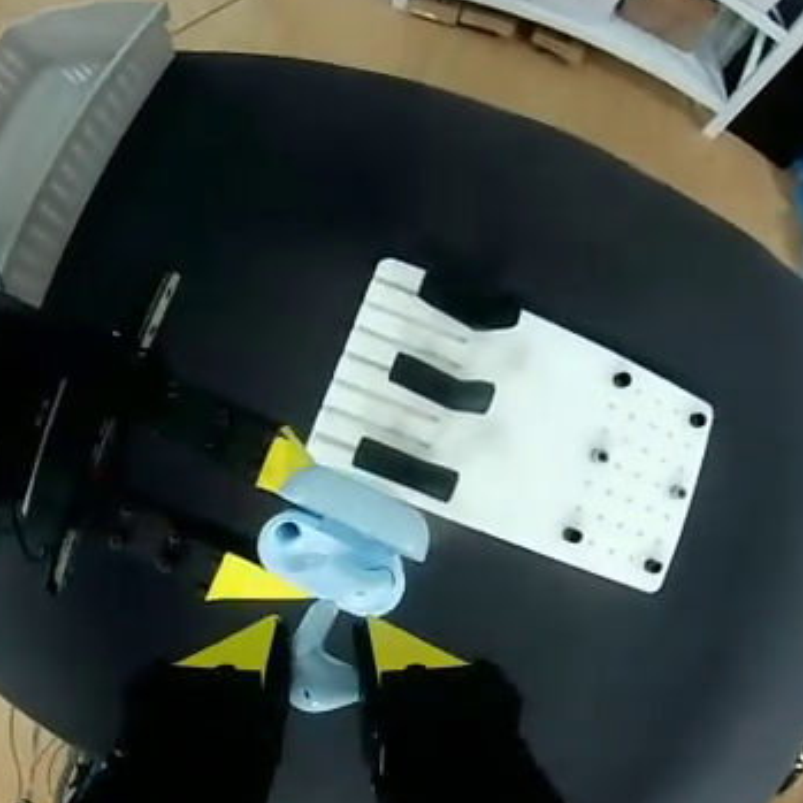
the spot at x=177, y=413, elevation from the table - 18.0 cm
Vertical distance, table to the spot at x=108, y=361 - 18.7 cm
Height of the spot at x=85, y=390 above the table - 18.8 cm
